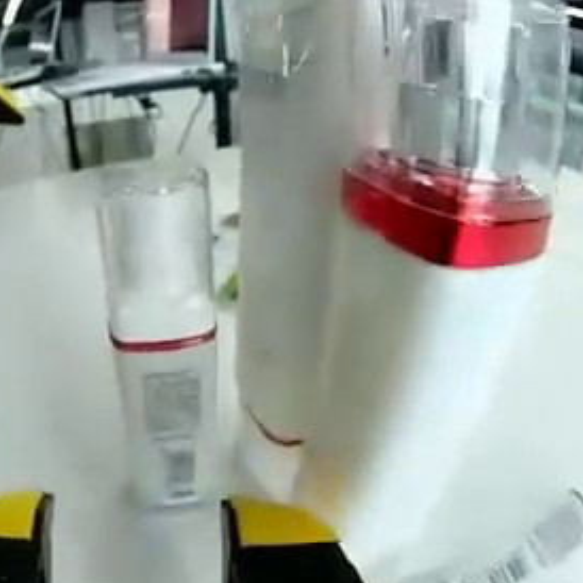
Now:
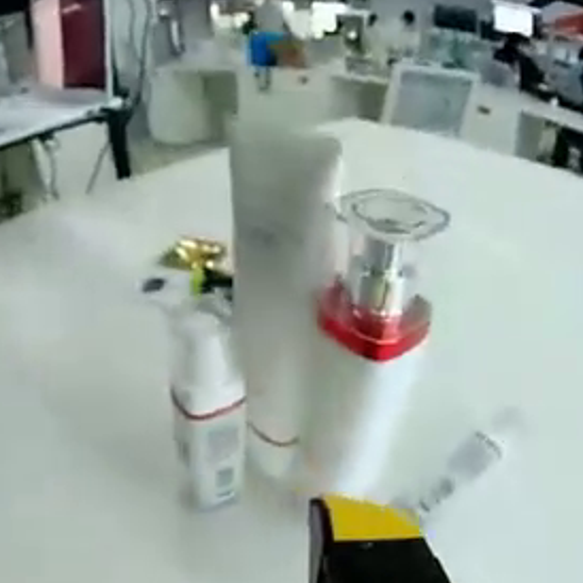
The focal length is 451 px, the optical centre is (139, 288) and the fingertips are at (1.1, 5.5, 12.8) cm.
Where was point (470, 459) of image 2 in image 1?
[561, 528]
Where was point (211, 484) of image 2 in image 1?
[158, 471]
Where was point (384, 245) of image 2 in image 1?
[446, 30]
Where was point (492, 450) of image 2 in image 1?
out of view
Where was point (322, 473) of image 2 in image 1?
[333, 490]
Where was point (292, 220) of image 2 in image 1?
[306, 35]
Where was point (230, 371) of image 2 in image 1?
[192, 276]
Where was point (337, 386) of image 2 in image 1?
[369, 318]
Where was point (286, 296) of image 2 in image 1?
[297, 178]
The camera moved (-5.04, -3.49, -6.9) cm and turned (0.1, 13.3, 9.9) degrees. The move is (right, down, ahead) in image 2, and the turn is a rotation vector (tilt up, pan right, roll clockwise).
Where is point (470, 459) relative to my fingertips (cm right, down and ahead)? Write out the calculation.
Match in image 1: (561, 528)
Lens distortion: too large to triangulate
Depth ~ 18.3 cm
Right of the camera ~ 17.9 cm
Down from the camera ~ 9.3 cm
From the fingertips = (right, down, depth) - fingertips = (17.9, 9.3, 18.3) - (1.1, 5.5, 12.8) = (16.8, 3.8, 5.5) cm
Is that point where the fingertips would close? no
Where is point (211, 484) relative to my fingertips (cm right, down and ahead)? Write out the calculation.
Match in image 1: (158, 471)
Lens distortion: significant, but it mostly cancels in the depth
With the camera's turn undone = (158, 471) rotated by (-0.1, -13.3, -9.9) degrees = (85, 477)
Disparity in x = 85 - 211 = -126 px
Pixels from centre = 85 - 139 = -54 px
Depth = (focal length * move right - pixels from centre * move ahead) / disparity = (451 * (-5.04) - (-54) * (-6.9)) / (-126) = (-2273.04 - 372.6) / (-126) = -2645.64 / (-126) = 21.0 cm
Right of the camera ~ 3.6 cm
Down from the camera ~ 9.9 cm
From the fingertips = (right, down, depth) - fingertips = (3.6, 9.9, 21.0) - (1.1, 5.5, 12.8) = (2.5, 4.4, 8.2) cm
Is that point where the fingertips would close? no
